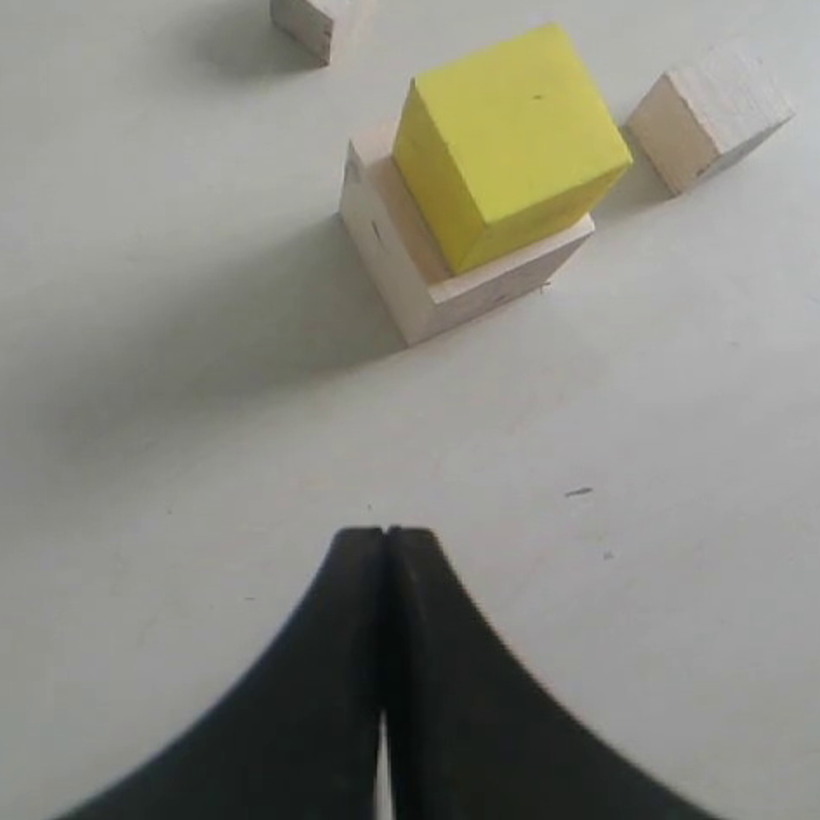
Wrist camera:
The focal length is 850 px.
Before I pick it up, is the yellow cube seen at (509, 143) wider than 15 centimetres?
No

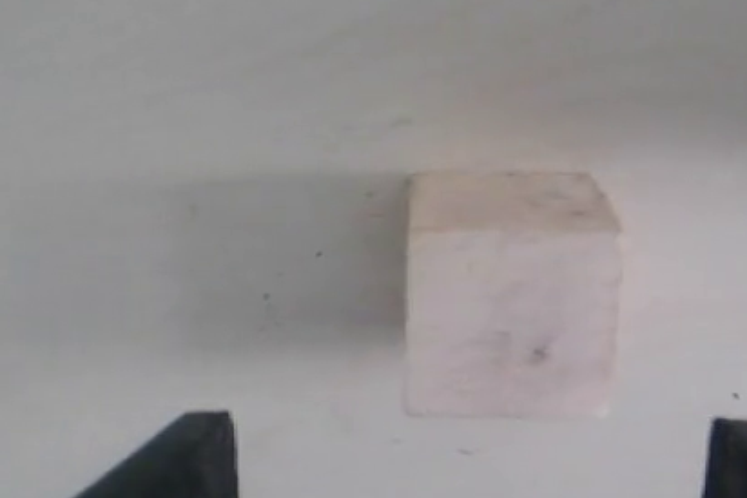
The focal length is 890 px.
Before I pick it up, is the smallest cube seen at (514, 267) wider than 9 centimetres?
No

